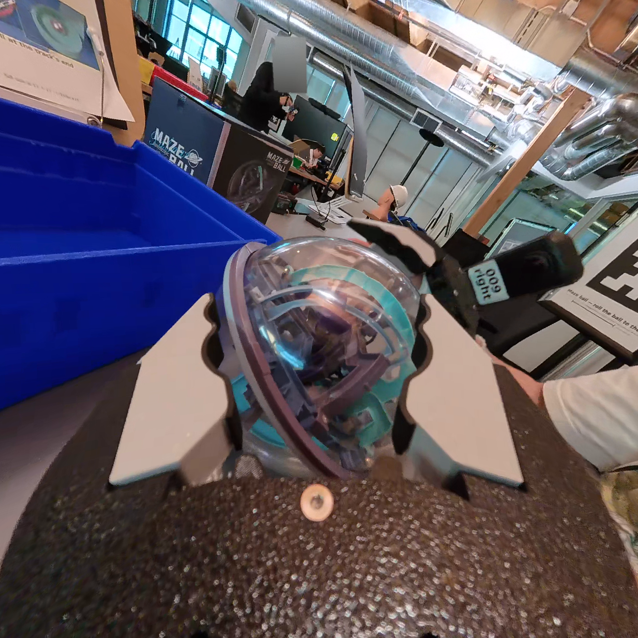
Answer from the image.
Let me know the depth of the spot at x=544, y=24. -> 2428 mm
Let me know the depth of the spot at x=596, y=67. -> 2433 mm
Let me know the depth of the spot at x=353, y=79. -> 1051 mm
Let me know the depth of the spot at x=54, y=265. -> 110 mm
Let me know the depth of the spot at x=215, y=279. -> 229 mm
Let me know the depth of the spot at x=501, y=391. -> 78 mm
